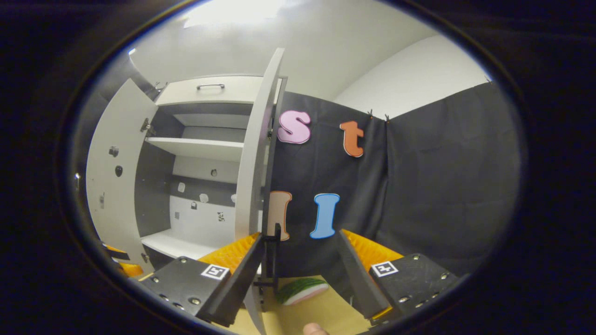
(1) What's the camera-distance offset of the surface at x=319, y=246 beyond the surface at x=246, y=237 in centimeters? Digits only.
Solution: 65
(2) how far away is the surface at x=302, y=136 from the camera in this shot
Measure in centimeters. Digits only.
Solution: 81
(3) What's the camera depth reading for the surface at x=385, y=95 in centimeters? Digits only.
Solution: 109
